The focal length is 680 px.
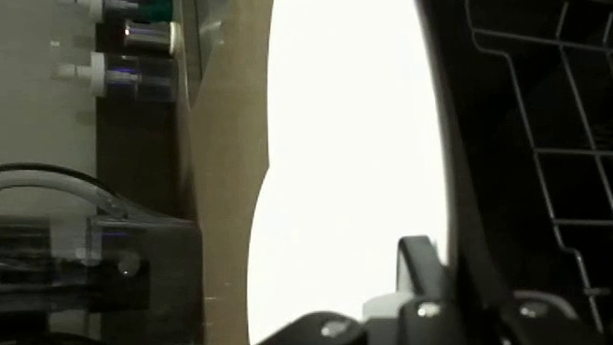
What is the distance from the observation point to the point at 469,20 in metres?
0.524

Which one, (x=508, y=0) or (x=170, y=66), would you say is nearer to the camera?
(x=508, y=0)

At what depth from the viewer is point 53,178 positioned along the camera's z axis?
2.402ft

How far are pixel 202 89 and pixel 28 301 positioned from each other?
0.998 feet

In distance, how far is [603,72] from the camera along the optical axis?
566 mm

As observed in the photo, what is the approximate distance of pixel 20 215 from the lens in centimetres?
74.2

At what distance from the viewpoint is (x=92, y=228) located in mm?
765

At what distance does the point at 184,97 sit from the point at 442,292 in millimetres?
819

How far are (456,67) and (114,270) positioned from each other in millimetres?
457

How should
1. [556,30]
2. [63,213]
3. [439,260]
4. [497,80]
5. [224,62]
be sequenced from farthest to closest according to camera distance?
[63,213] → [224,62] → [556,30] → [497,80] → [439,260]

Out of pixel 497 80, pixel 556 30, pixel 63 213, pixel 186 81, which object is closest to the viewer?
pixel 497 80

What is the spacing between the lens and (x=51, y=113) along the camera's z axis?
991mm

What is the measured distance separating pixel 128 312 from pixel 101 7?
461mm

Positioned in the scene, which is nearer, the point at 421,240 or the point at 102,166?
the point at 421,240

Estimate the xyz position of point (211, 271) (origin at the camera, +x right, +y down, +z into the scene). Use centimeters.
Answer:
(-10.4, 10.8, 74.0)

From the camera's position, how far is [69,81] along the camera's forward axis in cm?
102.1

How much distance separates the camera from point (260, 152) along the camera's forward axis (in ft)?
1.844

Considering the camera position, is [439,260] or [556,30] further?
[556,30]

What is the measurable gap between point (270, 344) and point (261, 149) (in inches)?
17.51

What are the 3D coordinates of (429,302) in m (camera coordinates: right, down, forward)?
(0.023, 0.025, 0.128)

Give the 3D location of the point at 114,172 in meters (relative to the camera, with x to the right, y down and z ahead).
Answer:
(-0.269, 0.002, 0.965)

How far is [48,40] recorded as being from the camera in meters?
1.044

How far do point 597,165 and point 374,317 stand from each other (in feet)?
1.416
